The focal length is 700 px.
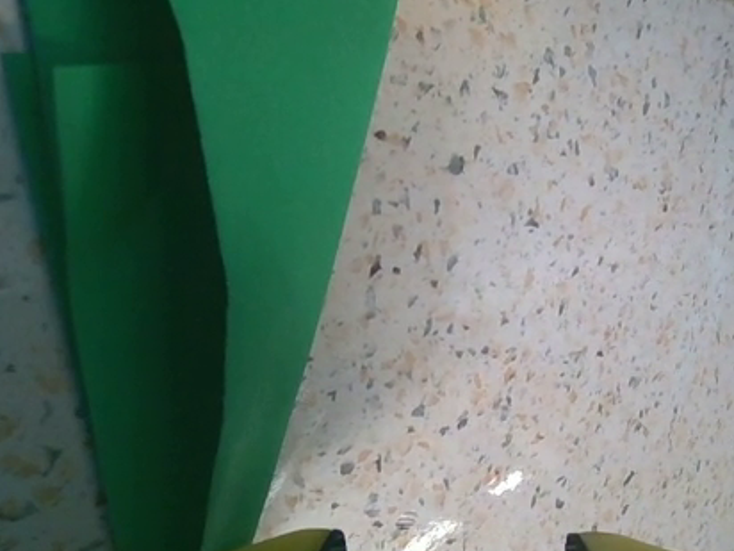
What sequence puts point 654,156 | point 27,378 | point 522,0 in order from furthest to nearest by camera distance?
point 654,156 → point 522,0 → point 27,378

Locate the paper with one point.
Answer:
(214, 186)

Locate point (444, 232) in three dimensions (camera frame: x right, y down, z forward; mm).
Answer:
(13, -7, 115)

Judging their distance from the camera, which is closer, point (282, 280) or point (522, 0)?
point (282, 280)

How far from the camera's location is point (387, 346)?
0.111 metres

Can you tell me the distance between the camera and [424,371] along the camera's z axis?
118mm

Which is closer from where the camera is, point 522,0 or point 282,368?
point 282,368

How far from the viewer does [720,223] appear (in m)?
0.189

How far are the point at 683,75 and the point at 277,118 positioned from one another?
4.57 inches

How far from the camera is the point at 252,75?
0.084 m

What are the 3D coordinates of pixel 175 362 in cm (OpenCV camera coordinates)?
(-2.3, 1.1, 8.6)

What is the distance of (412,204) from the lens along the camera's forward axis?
109 mm

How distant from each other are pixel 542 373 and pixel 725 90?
98mm

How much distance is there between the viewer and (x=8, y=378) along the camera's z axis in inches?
2.98

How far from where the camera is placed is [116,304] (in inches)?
3.18

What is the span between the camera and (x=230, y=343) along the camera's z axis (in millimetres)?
89

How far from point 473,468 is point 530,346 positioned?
2.7 centimetres

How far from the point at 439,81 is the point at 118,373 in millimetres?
63
